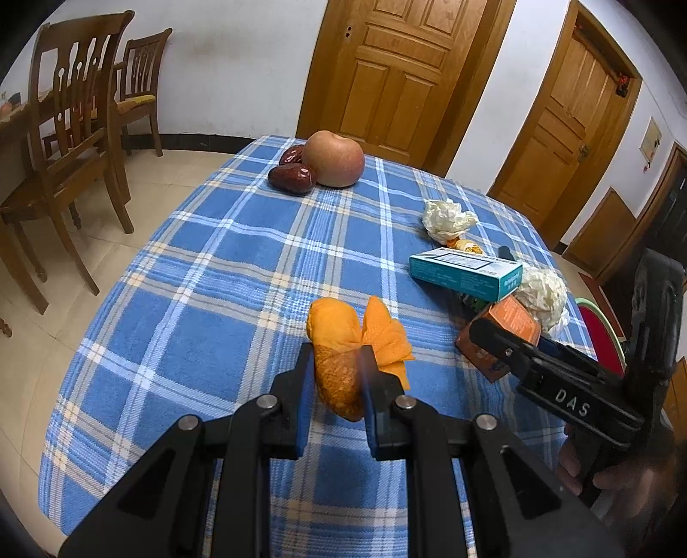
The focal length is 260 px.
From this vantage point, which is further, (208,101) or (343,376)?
(208,101)

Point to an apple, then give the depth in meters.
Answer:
[335,159], 0.268 meters

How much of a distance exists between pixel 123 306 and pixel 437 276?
9.60 inches

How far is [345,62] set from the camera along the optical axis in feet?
3.96

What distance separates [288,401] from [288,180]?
241 mm

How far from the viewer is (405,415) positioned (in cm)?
7.0

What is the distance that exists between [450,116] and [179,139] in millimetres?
1801

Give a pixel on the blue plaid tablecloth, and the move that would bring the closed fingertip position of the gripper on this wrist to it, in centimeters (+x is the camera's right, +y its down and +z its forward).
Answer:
(215,279), offset (-9.2, -3.8, 4.9)

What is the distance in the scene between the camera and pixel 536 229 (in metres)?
1.92

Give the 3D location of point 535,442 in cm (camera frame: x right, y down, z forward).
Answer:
(15.8, 12.8, 14.0)

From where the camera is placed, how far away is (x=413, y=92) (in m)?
1.31

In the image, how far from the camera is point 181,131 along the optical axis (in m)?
1.33

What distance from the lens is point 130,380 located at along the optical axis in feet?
0.37

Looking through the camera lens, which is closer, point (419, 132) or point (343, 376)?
point (343, 376)

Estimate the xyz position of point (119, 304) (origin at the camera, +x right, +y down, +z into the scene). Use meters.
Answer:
(-0.161, 0.015, 0.142)

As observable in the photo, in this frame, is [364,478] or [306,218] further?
[306,218]

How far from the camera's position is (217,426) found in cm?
6.6

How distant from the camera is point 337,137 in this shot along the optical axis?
0.895 feet

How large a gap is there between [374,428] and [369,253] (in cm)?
18.3
